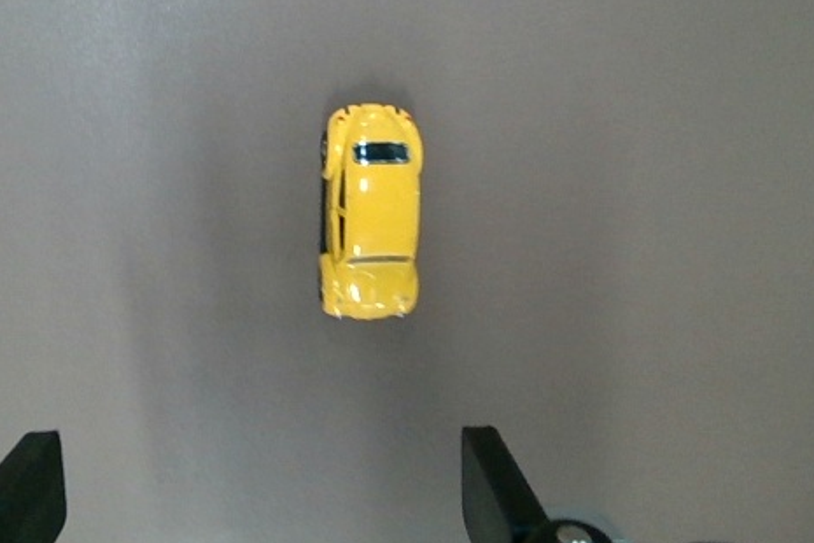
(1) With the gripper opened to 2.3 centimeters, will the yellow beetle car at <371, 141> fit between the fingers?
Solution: No
